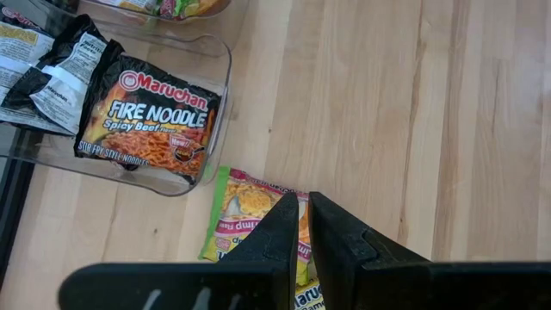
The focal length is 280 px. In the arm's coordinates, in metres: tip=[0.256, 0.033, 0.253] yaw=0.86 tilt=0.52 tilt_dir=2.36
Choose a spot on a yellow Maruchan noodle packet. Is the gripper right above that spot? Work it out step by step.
Yellow Maruchan noodle packet: pixel (247, 196)
Where the gripper would land: (277, 206)
Offset right in the image ≈ -0.038 m
Offset up in the image ≈ 0.011 m
Image right, in the arm's axes = (cos(yaw), sin(yaw)) = (cos(0.86), sin(0.86)) = (0.652, 0.758)
Image up, in the arm's axes = (-sin(yaw), cos(yaw)) = (-0.758, 0.652)
Move = offset right × image right + offset up × image up = -0.038 × (0.652, 0.758) + 0.011 × (-0.758, 0.652) = (-0.033, -0.022) m
New position = tip + move = (0.256, 0.033) + (-0.033, -0.022) = (0.223, 0.011) m
Distance to move = √((-0.033)² + (-0.022)²) = 0.040 m
Lined up (within 0.02 m)? 0.040 ≥ 0.02, so no
